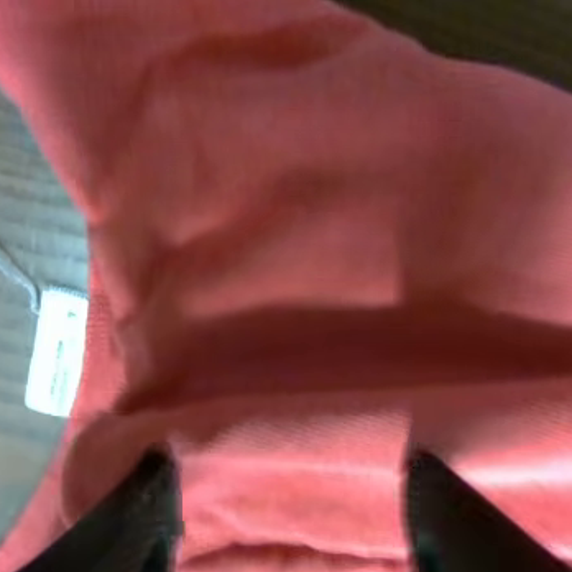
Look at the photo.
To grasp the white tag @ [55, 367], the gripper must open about 1.1 centimeters.
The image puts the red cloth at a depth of 10.2 centimeters.
